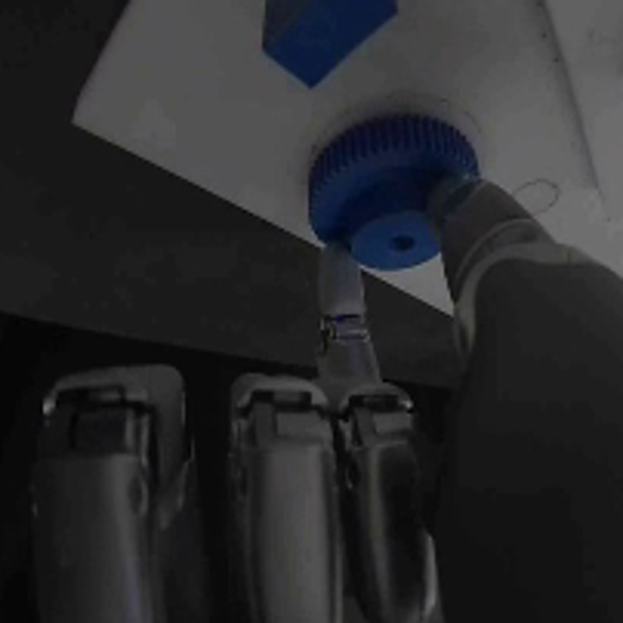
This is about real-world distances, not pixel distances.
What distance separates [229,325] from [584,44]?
225 mm

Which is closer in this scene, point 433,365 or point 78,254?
point 78,254

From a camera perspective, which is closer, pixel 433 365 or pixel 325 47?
pixel 325 47

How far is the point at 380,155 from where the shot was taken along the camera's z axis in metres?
0.116

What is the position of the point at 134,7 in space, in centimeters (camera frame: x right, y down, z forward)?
(-4.3, -5.4, 8.4)

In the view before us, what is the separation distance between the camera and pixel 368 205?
127 mm

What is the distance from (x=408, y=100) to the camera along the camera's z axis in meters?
0.110

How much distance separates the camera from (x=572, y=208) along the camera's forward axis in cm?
15.4

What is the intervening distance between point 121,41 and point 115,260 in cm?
10.9

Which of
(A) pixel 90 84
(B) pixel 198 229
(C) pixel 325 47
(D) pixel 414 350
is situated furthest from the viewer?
(D) pixel 414 350

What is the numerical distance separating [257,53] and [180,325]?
0.590 ft

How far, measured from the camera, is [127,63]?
9.5cm

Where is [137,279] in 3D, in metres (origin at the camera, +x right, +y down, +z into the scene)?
(-0.087, -0.013, 0.202)

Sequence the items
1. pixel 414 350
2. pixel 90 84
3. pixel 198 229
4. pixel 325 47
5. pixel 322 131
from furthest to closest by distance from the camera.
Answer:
pixel 414 350
pixel 198 229
pixel 322 131
pixel 90 84
pixel 325 47

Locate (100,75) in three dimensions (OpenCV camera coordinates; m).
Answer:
(-0.057, -0.048, 0.098)

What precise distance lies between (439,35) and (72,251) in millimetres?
164

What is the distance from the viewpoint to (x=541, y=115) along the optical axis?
0.111 meters

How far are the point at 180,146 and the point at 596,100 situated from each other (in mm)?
118

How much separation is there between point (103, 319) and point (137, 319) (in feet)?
0.067

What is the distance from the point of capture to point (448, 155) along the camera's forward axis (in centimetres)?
11.5

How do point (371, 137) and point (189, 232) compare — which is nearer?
point (371, 137)

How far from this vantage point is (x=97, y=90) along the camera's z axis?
0.331ft

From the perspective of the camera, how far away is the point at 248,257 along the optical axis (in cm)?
19.3
